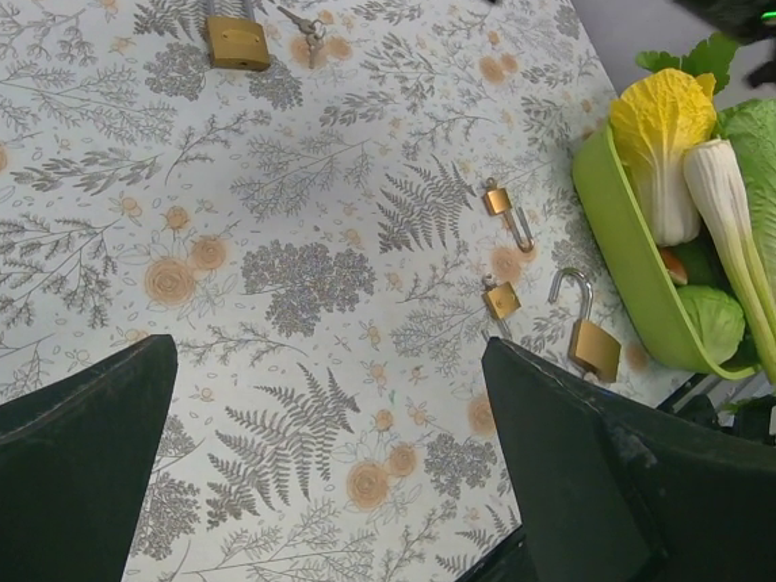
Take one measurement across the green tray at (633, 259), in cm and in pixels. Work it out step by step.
Actual span: about 29.8 cm
Opposite edges: (575, 154), (710, 371)
Span in the image = sqrt((710 - 575)^2 + (371 - 154)^2) = 256 px
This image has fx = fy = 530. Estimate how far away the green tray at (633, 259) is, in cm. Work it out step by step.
Distance from the camera = focal length * actual span / span in the image = 530 * 29.8 / 256 = 61.7 cm
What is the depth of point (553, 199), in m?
0.66
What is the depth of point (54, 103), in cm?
42.1
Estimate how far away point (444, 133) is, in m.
0.61
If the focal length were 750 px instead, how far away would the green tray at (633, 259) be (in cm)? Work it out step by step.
Distance from the camera = focal length * actual span / span in the image = 750 * 29.8 / 256 = 87.3 cm
